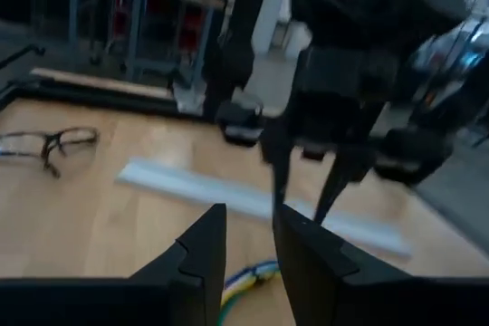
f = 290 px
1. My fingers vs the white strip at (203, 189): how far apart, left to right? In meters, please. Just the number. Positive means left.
0.043
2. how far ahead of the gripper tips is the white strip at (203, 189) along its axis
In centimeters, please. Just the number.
26.6
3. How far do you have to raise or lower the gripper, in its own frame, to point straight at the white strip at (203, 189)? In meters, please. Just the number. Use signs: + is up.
-0.111
